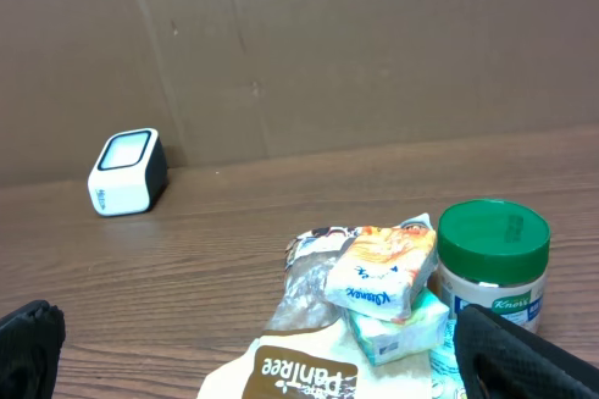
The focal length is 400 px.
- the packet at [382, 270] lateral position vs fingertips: 3 inches to the right
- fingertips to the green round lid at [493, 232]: 9 inches
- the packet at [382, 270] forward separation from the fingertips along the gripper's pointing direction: 5 inches
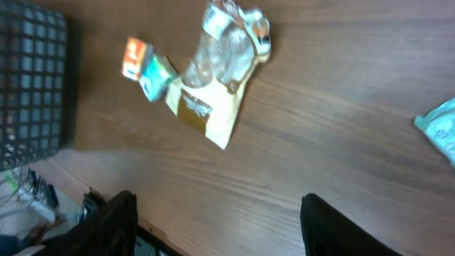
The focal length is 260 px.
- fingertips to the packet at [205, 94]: 13 inches
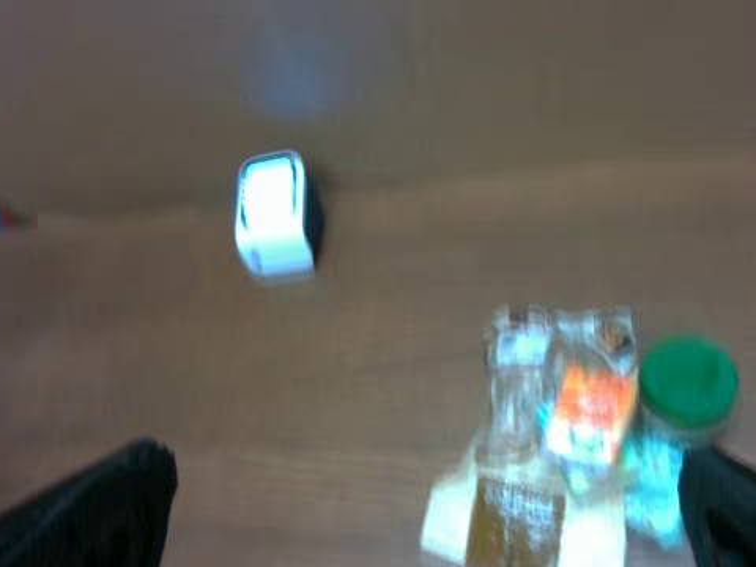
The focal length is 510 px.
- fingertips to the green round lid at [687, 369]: 13 inches
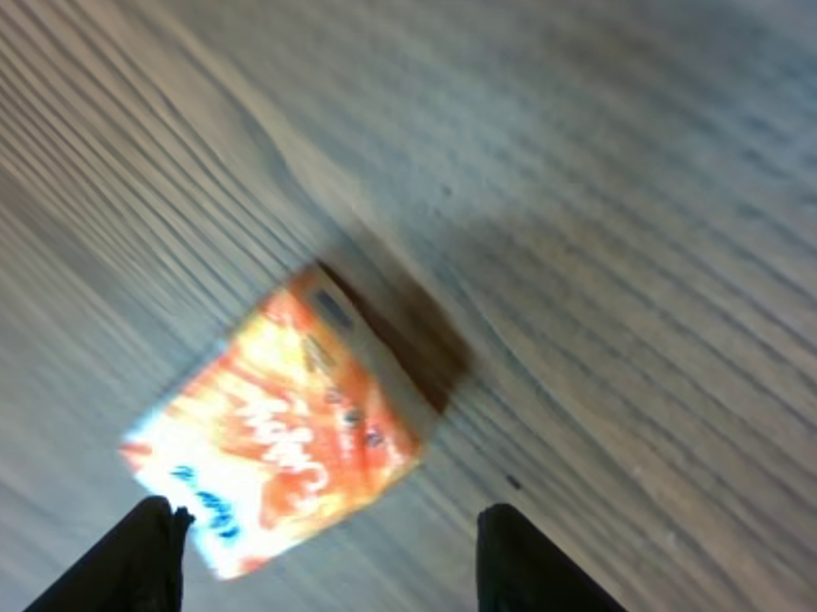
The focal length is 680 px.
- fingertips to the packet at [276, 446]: 3 inches
